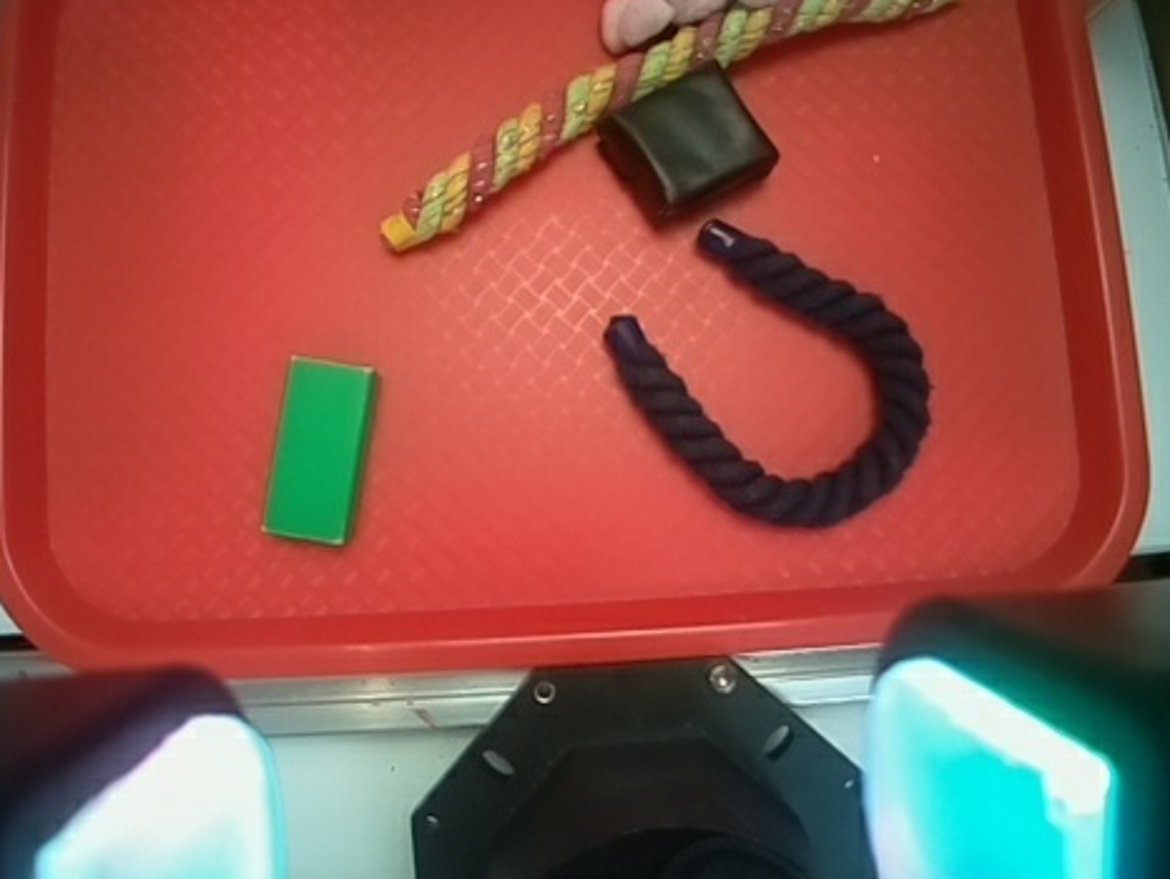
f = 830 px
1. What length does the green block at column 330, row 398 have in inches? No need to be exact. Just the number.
2
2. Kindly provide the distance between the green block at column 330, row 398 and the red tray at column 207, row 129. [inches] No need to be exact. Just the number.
5
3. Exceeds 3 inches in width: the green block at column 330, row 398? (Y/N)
N
